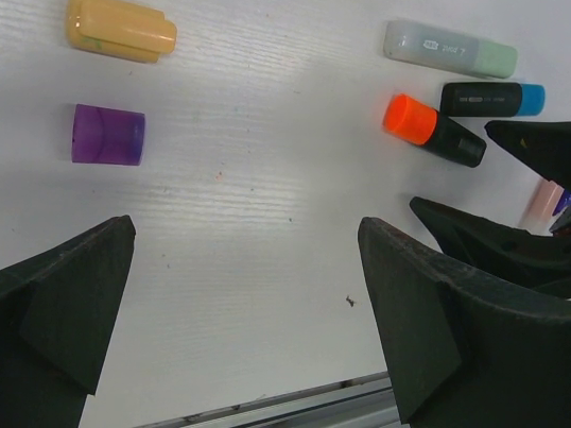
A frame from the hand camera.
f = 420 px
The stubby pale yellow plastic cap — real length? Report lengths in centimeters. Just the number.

4.5

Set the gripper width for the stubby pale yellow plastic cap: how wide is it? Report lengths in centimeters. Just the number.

2.4

